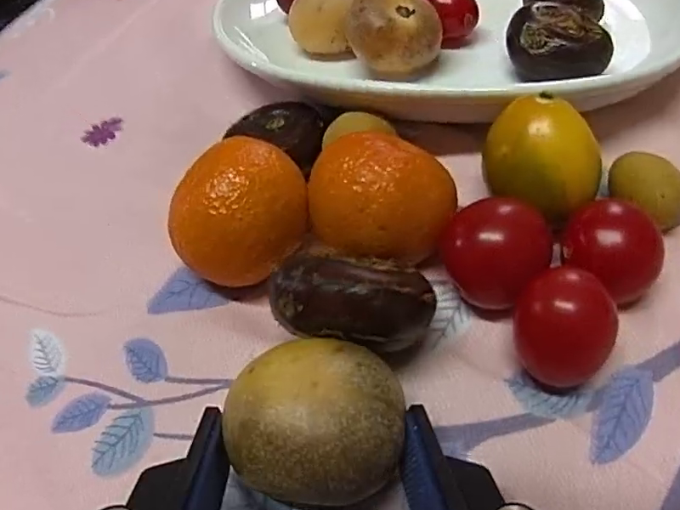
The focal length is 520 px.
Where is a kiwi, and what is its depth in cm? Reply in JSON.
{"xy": [313, 418], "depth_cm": 10.0}
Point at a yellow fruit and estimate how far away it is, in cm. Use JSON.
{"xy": [544, 157], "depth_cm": 13.5}
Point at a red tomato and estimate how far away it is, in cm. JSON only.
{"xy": [496, 242], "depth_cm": 13.0}
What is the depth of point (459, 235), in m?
0.134
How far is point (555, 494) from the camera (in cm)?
11.1
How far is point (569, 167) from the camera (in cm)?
13.4
